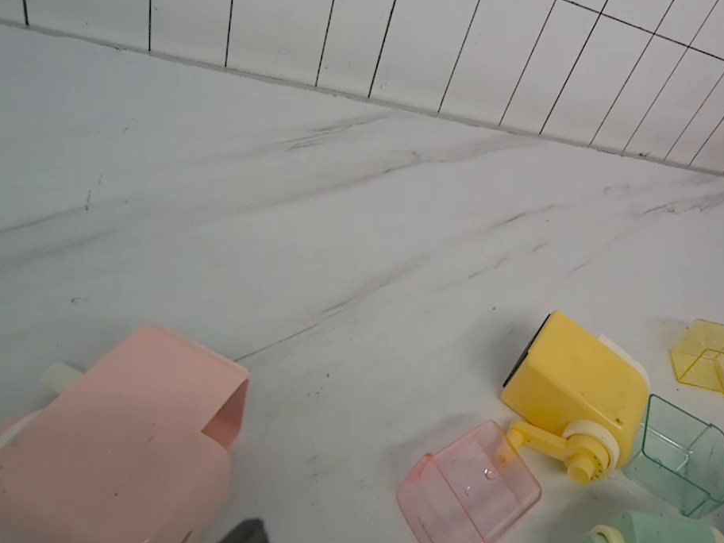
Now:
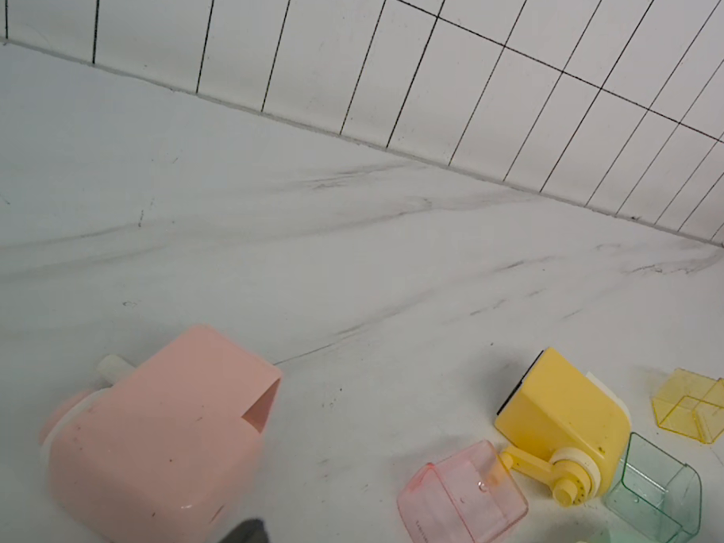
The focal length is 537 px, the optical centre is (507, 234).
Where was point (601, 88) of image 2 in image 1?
[600, 13]
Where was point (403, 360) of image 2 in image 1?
[397, 335]
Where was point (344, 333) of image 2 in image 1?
[330, 310]
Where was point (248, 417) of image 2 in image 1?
[211, 428]
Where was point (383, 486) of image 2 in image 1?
[380, 478]
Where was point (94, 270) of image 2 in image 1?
[34, 265]
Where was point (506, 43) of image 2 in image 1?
out of view
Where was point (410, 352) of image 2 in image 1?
[405, 324]
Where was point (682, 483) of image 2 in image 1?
[707, 444]
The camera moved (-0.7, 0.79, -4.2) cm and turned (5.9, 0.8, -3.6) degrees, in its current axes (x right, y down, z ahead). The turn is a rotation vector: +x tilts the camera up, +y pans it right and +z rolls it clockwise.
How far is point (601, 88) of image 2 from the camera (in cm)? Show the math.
Same point in image 1: (600, 13)
Lens distortion: small, but non-square pixels can throw off triangulation
Estimated depth ≈ 62.2 cm
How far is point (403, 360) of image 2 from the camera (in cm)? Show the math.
Same point in image 1: (397, 335)
Lens distortion: small, but non-square pixels can throw off triangulation
Estimated depth ≈ 37.7 cm
